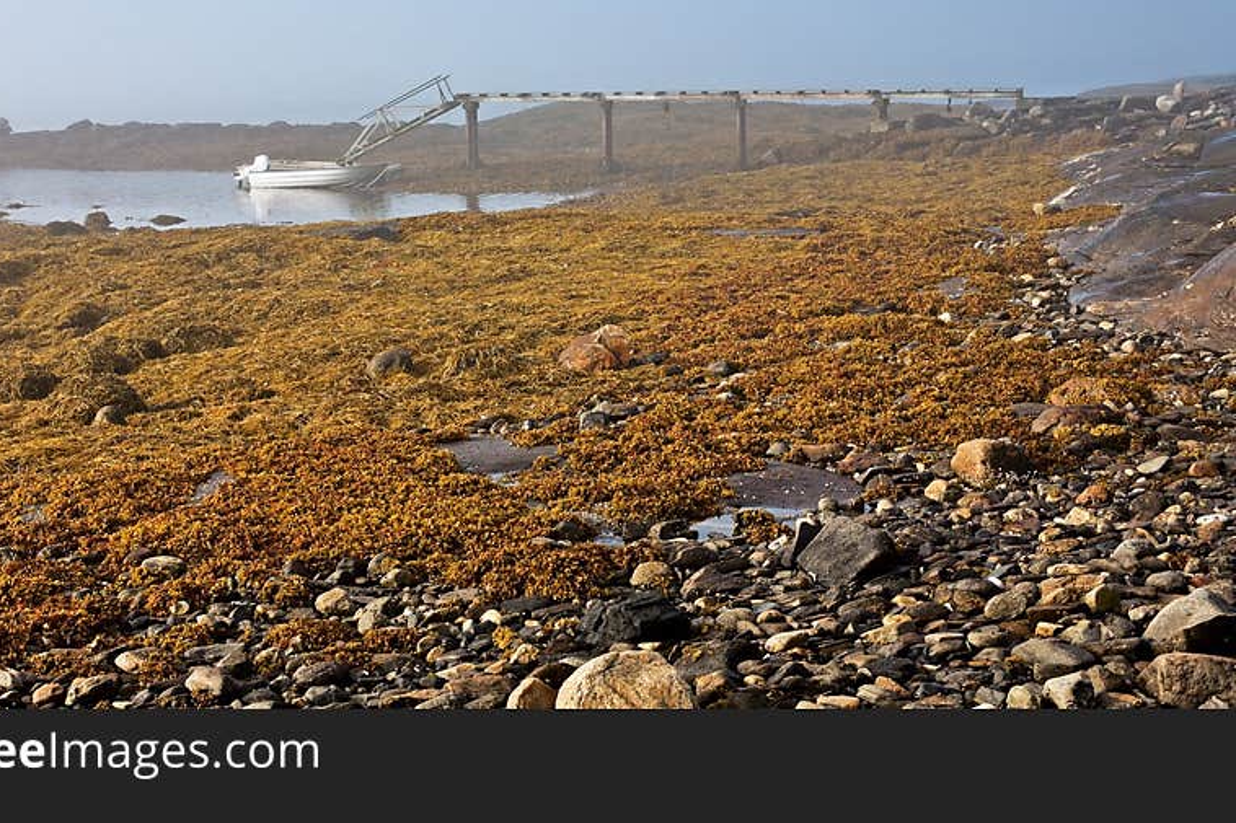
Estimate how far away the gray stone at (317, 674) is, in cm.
687.1
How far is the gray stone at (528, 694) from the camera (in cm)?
616.8
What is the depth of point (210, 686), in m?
6.789
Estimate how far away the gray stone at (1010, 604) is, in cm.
712.1
